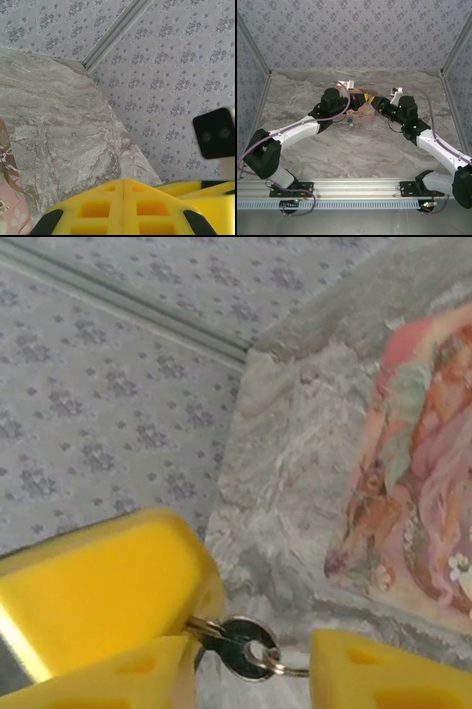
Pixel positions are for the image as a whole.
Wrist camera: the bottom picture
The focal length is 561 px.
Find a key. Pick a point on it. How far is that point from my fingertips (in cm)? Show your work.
Where the fingertips would meet: pixel (251, 659), depth ≈ 9.3 cm
Key: pixel (246, 648), depth ≈ 11.0 cm
Ahead = object depth - fingertip depth = 11.0 - 9.3 = 1.7 cm
Right of the fingertips ≈ -0.1 cm
Down from the fingertips ≈ 0.4 cm
Total distance = sqrt(ahead^2 + right^2 + down^2) = sqrt(1.7^2 + (-0.1)^2 + 0.4^2) = 1.7 cm
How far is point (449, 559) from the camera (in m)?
0.276
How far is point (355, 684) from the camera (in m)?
0.072
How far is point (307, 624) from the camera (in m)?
0.497
